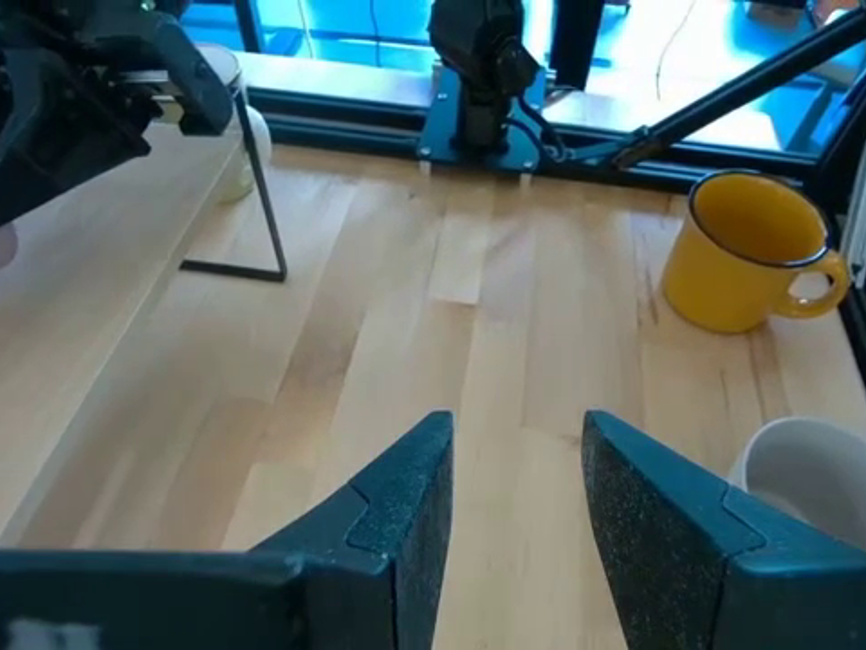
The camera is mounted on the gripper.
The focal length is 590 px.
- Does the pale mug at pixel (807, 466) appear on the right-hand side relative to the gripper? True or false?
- true
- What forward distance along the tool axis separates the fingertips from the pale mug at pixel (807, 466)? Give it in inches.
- 8.8 in
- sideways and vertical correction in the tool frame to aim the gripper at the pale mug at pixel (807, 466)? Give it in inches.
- 8.3 in right; 6.0 in down
